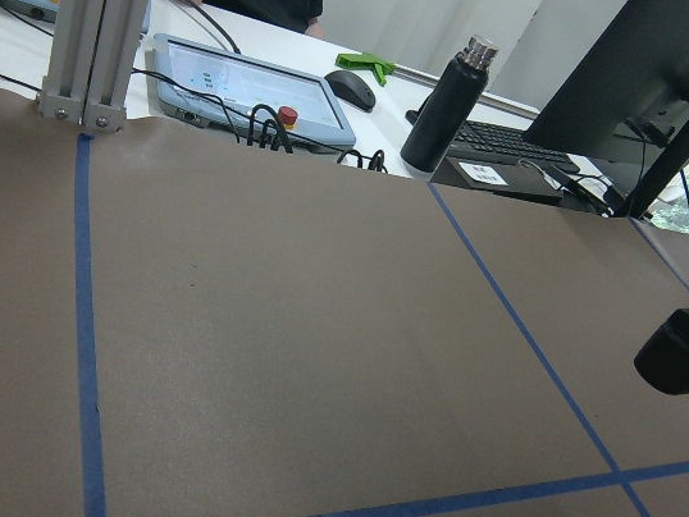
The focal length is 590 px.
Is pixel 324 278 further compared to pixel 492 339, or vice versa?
pixel 492 339

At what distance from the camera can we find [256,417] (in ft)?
1.245

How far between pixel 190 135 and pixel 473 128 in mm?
786

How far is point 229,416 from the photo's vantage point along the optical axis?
0.371 metres

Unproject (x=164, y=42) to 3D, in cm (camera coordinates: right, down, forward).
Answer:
(-27.4, -32.9, 90.4)

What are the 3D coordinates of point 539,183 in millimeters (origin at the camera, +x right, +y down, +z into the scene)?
(335, -129, 1013)

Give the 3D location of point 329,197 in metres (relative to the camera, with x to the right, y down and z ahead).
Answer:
(-0.015, -0.063, 0.617)

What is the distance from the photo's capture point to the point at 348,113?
107.6 centimetres

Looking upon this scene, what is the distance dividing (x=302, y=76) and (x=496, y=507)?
0.809 meters

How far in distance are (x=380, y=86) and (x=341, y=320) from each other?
2.891 ft

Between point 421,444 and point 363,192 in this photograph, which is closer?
point 421,444

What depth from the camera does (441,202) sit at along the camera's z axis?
28.19 inches

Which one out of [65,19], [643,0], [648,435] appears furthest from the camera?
[643,0]

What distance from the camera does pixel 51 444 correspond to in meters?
0.314

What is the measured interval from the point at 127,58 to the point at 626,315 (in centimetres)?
60.1

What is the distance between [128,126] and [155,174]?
7.0 cm

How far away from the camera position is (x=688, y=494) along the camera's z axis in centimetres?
50.0

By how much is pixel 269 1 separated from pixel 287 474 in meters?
1.299

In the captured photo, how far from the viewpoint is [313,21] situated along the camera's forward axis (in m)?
1.539

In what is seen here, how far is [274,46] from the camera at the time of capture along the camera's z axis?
1.172 meters

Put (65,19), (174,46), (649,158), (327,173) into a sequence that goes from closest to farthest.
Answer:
(65,19) < (327,173) < (174,46) < (649,158)

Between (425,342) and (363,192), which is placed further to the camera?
(363,192)

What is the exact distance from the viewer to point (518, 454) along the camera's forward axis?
1.479 ft
